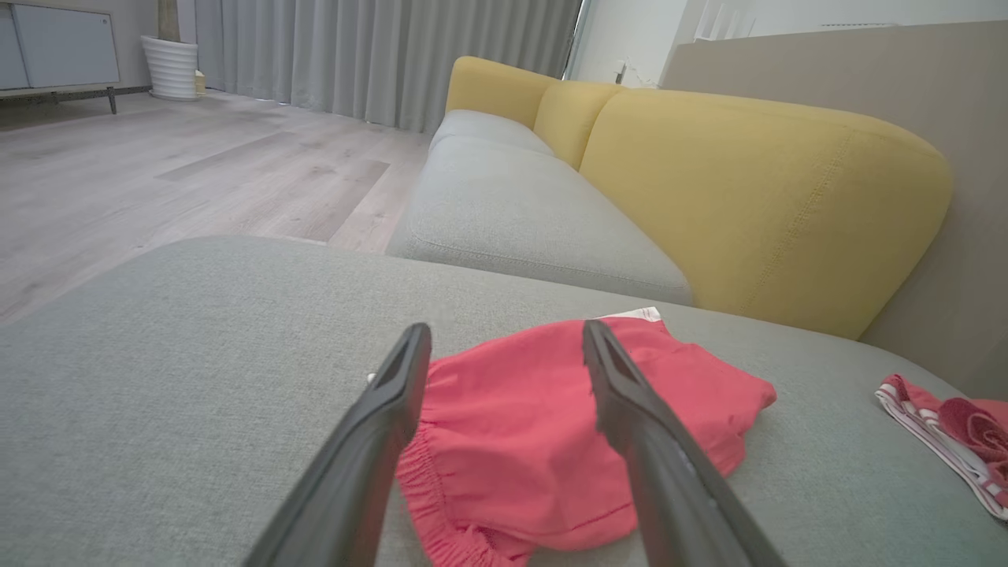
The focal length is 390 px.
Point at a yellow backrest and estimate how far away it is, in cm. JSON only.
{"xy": [785, 195], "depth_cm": 61.0}
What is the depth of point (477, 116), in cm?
224.1
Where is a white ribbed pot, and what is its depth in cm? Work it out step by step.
Pixel: (169, 53)
Endpoints: (149, 67), (195, 68)
Apparent size = √((195 - 149)² + (68 - 67)²) = 46 px
True size ≈ 27.6 cm
Depth = focal length · true size / apparent size = 390 · 27.6 / 46 = 234.0 cm
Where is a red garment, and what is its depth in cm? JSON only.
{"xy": [513, 471], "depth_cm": 17.7}
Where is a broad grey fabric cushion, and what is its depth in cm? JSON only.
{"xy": [183, 371], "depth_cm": 24.0}
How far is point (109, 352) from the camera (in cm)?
24.3
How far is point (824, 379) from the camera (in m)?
0.405
